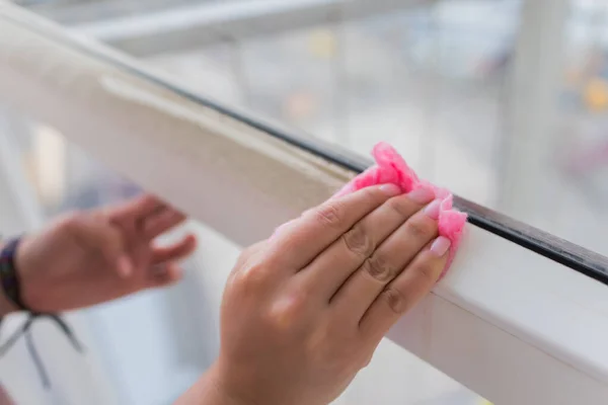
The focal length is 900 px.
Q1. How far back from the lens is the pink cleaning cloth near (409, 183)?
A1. ~49.0 cm.

